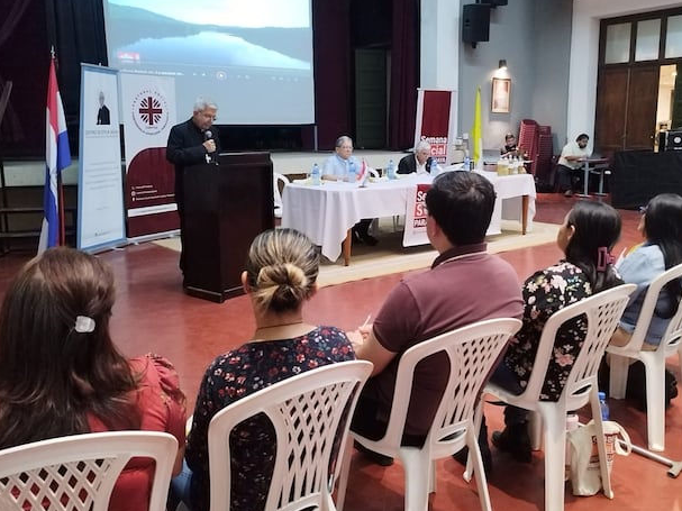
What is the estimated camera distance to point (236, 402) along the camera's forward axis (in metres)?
1.06

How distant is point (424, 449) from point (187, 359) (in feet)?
6.12

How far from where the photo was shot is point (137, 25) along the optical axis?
6.49 meters

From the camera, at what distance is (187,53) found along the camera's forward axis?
6923mm

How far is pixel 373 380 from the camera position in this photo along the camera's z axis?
5.25 ft

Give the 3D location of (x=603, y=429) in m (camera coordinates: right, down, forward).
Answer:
(0.89, 0.59, 1.99)

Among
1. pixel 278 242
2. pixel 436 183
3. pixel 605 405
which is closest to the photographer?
pixel 278 242

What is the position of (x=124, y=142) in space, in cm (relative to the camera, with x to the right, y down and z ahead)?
(-227, -119, 632)

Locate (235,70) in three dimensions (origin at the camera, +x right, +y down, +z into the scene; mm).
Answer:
(-1308, -2306, 7376)

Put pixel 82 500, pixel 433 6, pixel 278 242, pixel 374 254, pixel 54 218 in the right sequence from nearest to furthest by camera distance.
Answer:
pixel 82 500
pixel 278 242
pixel 54 218
pixel 374 254
pixel 433 6

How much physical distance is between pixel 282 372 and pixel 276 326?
0.32 ft

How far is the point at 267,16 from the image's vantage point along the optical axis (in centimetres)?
758

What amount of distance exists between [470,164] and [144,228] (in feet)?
11.4

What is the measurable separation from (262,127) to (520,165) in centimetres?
364

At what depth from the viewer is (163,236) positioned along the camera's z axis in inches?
257

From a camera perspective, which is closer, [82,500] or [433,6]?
[82,500]

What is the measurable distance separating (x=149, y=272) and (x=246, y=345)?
13.2ft

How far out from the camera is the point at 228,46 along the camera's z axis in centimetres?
726

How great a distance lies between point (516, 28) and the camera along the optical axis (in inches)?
401

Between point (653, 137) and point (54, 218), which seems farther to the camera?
point (653, 137)

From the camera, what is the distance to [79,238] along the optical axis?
213 inches

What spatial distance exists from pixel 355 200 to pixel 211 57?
3478 mm

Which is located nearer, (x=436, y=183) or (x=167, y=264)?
(x=436, y=183)
